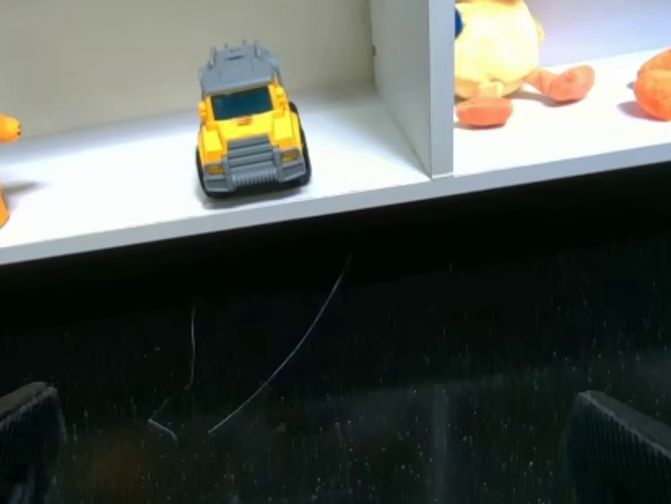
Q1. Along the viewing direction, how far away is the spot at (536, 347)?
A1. 31.7 cm

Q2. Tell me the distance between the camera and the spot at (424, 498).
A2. 24.1 cm

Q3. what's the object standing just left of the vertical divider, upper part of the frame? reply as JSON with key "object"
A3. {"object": "toy truck"}

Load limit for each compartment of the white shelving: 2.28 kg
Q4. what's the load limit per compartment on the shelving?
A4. 2.28 kg per compartment

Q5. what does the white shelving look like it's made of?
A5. It looks like painted or laminated wood board.

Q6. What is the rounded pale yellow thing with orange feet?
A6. It looks like a plush toy, partly cut off by the top of the photo.

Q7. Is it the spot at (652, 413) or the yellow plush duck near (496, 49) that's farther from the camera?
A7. the yellow plush duck near (496, 49)

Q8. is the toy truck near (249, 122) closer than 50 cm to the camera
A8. yes

